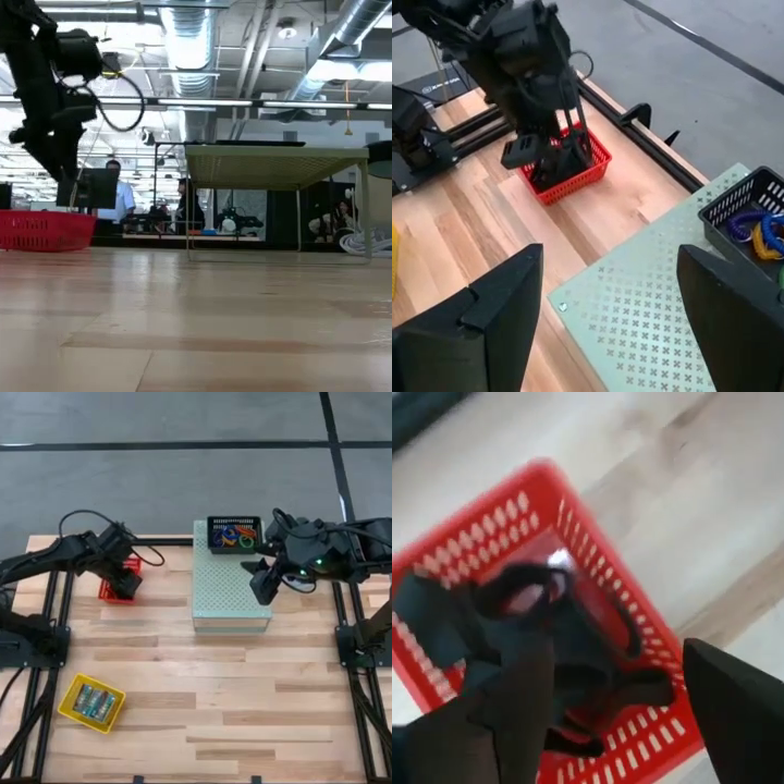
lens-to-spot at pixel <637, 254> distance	17.0 inches
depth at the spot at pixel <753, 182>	17.0 inches
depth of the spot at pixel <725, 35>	92.0 inches
